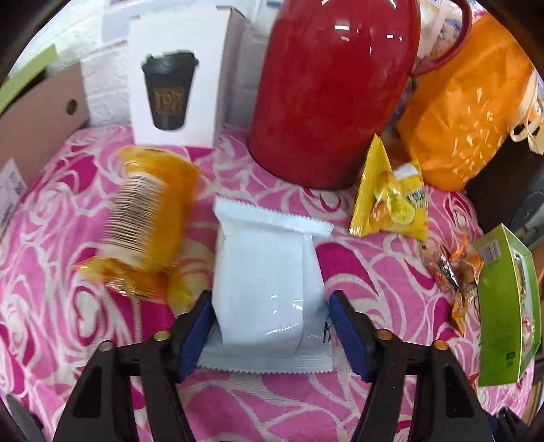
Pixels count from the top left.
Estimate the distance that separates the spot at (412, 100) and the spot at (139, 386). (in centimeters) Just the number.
35

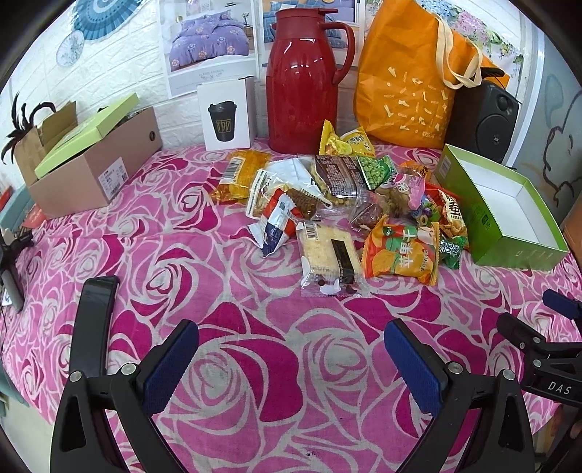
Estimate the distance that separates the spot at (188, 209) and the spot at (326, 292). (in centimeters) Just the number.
22

